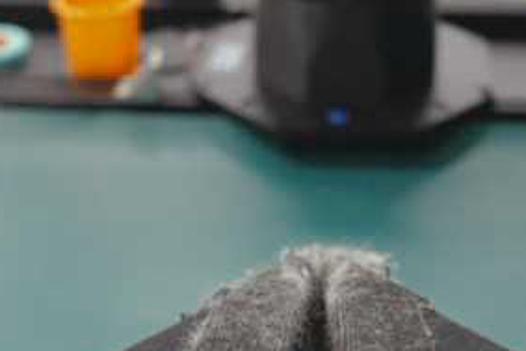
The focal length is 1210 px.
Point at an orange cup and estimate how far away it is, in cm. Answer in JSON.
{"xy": [99, 26], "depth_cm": 76.5}
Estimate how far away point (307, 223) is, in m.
0.676
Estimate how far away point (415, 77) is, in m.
0.742
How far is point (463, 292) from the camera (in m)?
0.625
